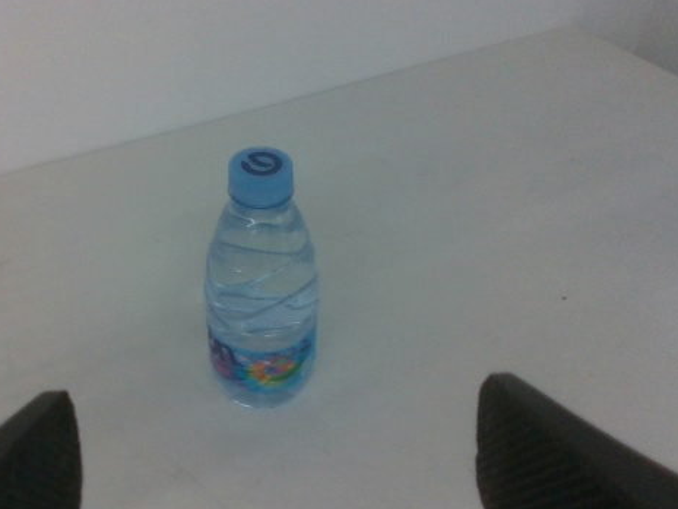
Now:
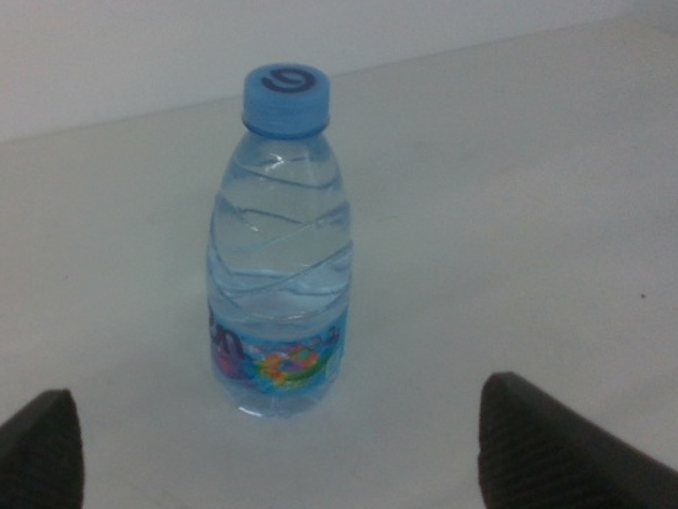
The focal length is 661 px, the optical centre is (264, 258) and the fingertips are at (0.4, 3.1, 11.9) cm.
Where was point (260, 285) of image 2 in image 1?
[247, 312]
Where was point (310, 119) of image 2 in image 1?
[279, 194]
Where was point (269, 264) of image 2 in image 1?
[252, 297]
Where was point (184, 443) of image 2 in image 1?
[191, 431]
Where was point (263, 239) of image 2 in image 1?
[247, 279]
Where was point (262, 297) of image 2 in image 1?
[248, 321]
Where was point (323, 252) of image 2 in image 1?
[295, 285]
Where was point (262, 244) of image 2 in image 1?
[246, 283]
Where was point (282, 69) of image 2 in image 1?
[257, 153]
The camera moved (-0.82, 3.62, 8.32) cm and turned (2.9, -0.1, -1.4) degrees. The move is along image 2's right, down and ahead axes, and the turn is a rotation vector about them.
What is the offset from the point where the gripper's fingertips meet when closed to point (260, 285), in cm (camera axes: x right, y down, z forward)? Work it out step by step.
Same point in image 1: (247, 312)
Lens distortion: small
Corrected for the turn = (247, 312) rotated by (-2.9, 0.1, 1.4) degrees = (246, 345)
Disparity in y = 345 - 285 = 60 px
Pixels from centre = 345 - 258 = 87 px
Depth = (focal length * move down - pixels from centre * move ahead) / disparity = (661 * 3.62 - 87 * 8.32) / 60 = (2392.82 - 723.84) / 60 = 1668.98 / 60 = 27.8 cm
Right of the camera = (x - centre x) * depth / focal length = (260 - 264) * 27.8 / 661 = -0.2 cm
Down from the camera = (y - centre y) * depth / focal length = (285 - 258) * 27.8 / 661 = 1.1 cm
Offset = (right, down, depth) - fingertips = (-0.2, 1.1, 27.8) - (0.4, 3.1, 11.9) = (-0.6, -2.0, 15.9) cm
If I closed now, would that point be between the fingertips? no
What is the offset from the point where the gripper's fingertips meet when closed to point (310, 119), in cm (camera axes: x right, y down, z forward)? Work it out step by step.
Same point in image 1: (279, 194)
Lens distortion: small
Corrected for the turn = (279, 194) rotated by (-2.9, 0.1, 1.4) degrees = (281, 228)
Disparity in y = 228 - 119 = 109 px
Pixels from centre = 228 - 258 = -30 px
Depth = (focal length * move down - pixels from centre * move ahead) / disparity = (661 * 3.62 - (-30) * 8.32) / 109 = (2392.82 - (-249.6)) / 109 = 2642.42 / 109 = 24.2 cm
Right of the camera = (x - centre x) * depth / focal length = (310 - 264) * 24.2 / 661 = 1.7 cm
Down from the camera = (y - centre y) * depth / focal length = (119 - 258) * 24.2 / 661 = -5.1 cm
Offset = (right, down, depth) - fingertips = (1.7, -5.1, 24.2) - (0.4, 3.1, 11.9) = (1.3, -8.2, 12.3) cm
If I closed now, would that point be between the fingertips? no
